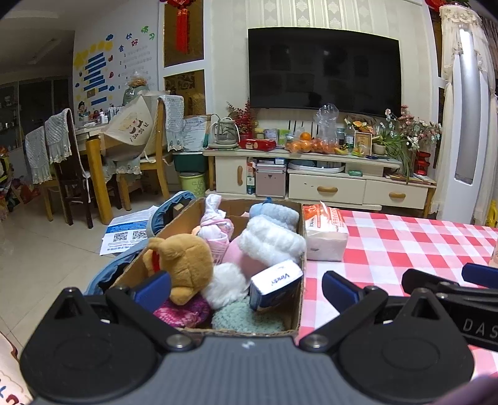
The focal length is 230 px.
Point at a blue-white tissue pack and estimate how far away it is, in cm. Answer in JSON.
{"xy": [275, 283], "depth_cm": 20.8}
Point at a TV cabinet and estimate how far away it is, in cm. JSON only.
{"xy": [311, 183], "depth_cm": 144.4}
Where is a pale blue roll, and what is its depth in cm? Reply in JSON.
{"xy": [274, 211], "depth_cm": 32.5}
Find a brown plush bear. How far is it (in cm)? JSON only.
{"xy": [183, 264], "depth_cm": 21.1}
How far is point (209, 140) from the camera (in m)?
1.66
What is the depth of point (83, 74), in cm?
172.1
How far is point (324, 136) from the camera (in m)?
1.38
